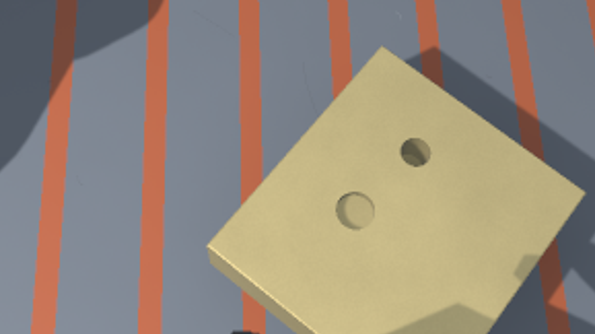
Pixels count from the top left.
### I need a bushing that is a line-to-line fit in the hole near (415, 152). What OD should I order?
1.0 centimeters

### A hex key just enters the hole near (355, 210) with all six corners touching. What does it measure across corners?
1.2 centimeters

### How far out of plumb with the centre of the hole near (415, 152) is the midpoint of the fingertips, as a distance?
8.1 centimeters

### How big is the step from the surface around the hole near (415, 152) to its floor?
1.5 centimeters

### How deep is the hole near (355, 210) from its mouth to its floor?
0.3 centimeters

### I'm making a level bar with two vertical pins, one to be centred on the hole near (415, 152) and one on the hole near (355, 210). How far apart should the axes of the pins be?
2.8 centimeters

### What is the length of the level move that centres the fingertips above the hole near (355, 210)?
5.5 centimeters

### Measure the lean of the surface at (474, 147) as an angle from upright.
90°

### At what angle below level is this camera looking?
70°

